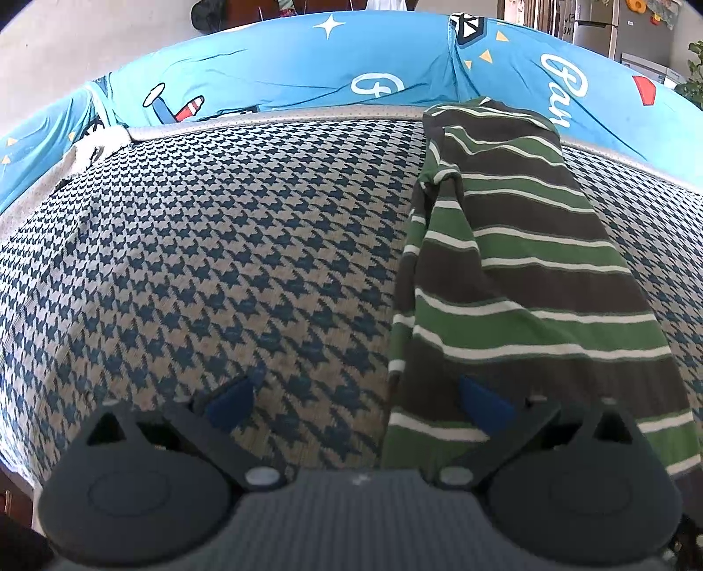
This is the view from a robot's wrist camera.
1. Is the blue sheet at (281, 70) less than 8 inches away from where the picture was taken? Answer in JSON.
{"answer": false}
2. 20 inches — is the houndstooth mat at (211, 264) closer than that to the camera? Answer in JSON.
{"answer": true}
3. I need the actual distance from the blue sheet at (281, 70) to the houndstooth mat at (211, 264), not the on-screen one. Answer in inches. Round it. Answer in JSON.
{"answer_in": 15}
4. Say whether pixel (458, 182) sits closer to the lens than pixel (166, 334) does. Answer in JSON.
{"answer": false}
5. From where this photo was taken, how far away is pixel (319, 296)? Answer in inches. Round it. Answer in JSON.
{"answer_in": 8}
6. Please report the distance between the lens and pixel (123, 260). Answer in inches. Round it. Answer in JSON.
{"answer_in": 9}
